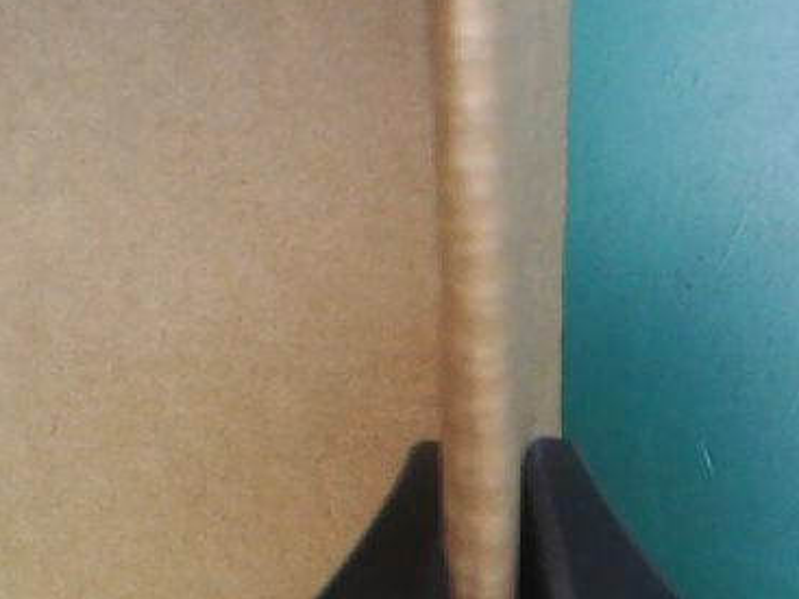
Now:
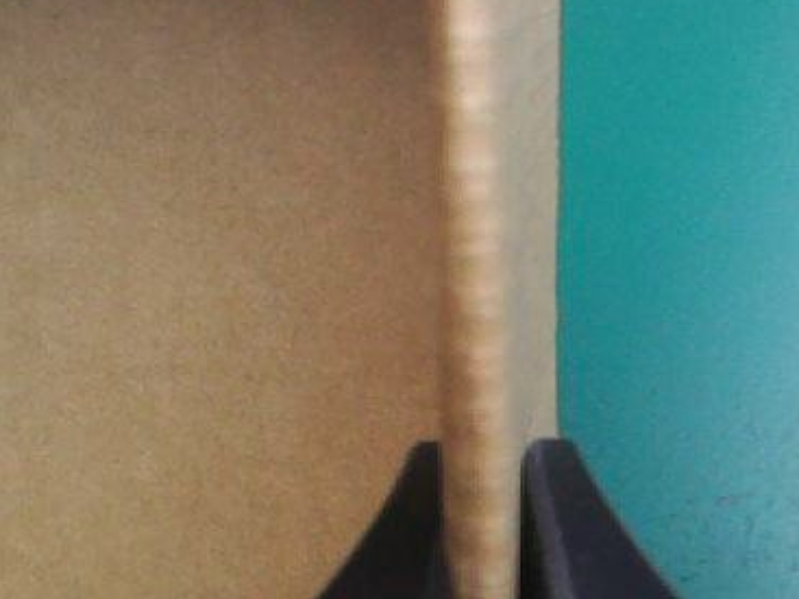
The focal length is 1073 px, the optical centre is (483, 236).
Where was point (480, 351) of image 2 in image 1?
moved
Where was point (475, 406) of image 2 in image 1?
moved
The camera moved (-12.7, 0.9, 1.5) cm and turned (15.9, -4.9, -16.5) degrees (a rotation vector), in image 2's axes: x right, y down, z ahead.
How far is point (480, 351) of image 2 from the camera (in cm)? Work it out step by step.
In image 1: it moved, so can't triangulate
Depth by eye ≈ 9.5 cm
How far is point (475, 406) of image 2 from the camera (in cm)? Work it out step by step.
In image 1: it moved, so can't triangulate
Depth by eye ≈ 9.5 cm
